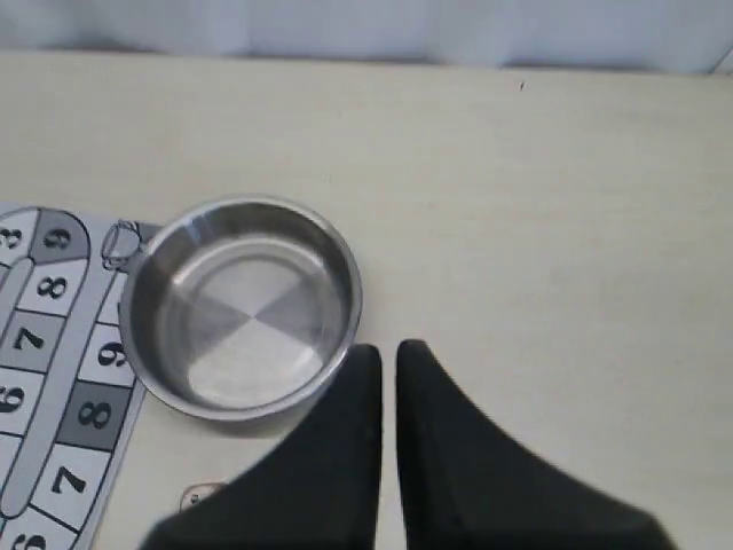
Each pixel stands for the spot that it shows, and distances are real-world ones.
distance between the spot at (352, 307) and the spot at (586, 474):
20.7 cm
depth to the spot at (505, 353):
44.9 cm
camera-to-spot at (361, 410) distance:
8.7 cm
the spot at (338, 266) ↔ the spot at (361, 410) distance:
36.7 cm
